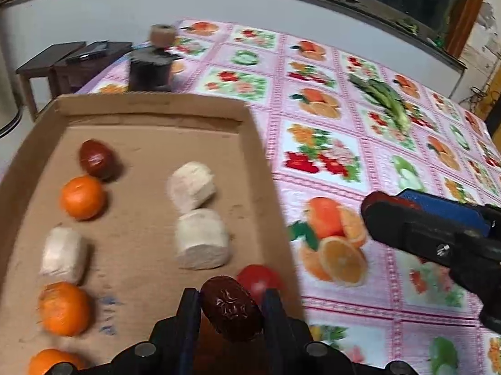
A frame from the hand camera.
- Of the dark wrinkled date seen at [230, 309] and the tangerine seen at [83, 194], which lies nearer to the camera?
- the dark wrinkled date
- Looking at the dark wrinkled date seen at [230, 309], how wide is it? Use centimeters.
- 2.1 centimeters
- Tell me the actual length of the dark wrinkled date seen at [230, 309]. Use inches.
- 1.3 inches
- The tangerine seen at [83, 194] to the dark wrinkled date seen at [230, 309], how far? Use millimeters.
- 135 millimeters
